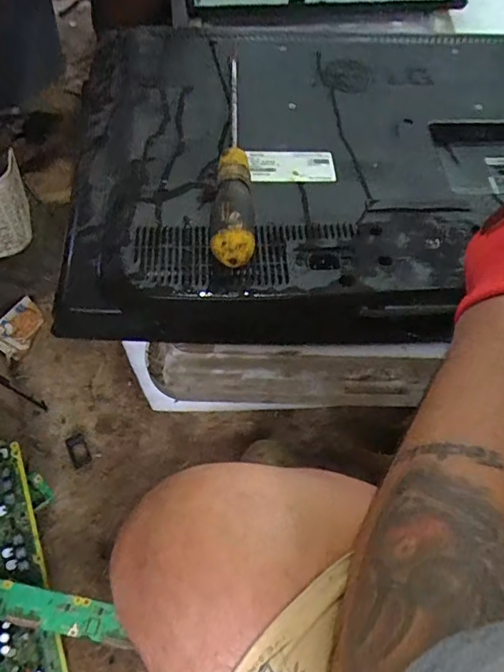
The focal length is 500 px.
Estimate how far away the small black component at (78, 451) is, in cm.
73.1
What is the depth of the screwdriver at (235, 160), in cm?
45.1
